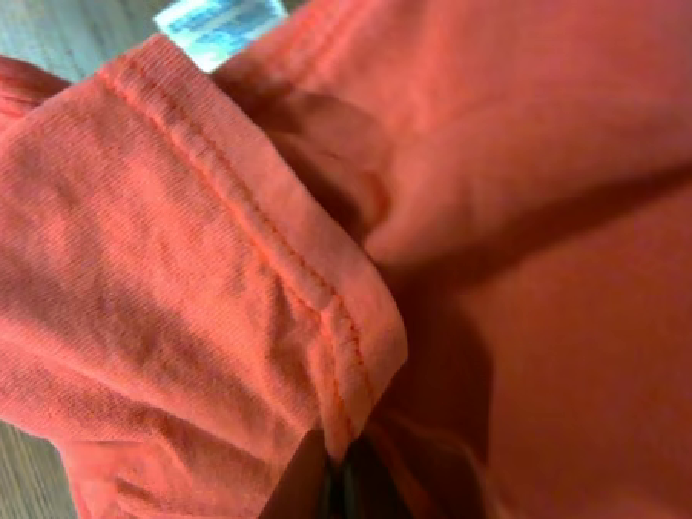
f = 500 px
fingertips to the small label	Left: 1.2 inches, up: 3.0 inches and forward: 2.5 inches
